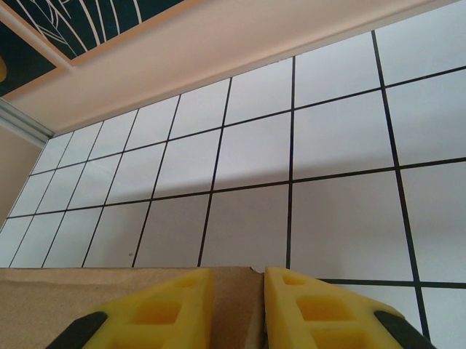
Query: the cardboard located at (41, 299) relative to the jaws, all three axes please
Roughly is fine.
Result: Left 110 mm; down 61 mm; forward 44 mm.
